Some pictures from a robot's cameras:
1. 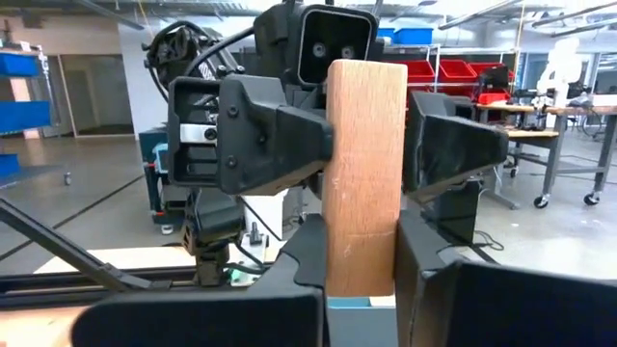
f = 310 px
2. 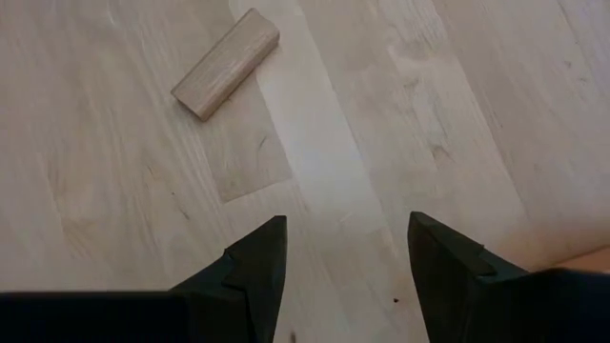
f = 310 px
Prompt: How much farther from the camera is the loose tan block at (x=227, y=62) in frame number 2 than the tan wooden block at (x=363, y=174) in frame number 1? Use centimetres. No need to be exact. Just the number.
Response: 9

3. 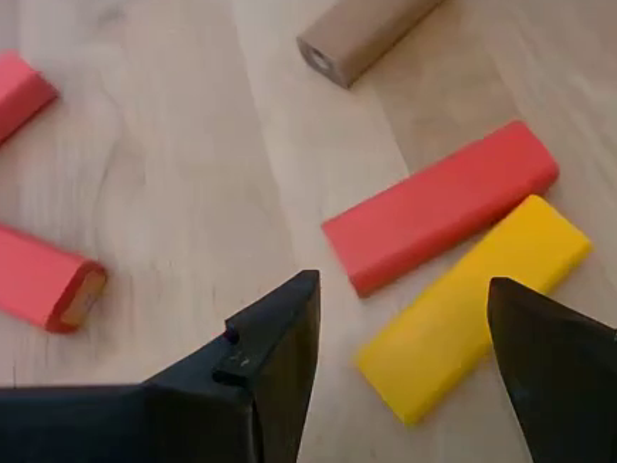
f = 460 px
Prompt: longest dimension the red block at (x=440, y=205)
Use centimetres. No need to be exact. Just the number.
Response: 7

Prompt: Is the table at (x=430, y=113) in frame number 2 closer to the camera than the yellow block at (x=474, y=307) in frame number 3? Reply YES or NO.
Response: NO

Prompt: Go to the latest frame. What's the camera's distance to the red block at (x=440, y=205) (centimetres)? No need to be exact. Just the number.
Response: 14

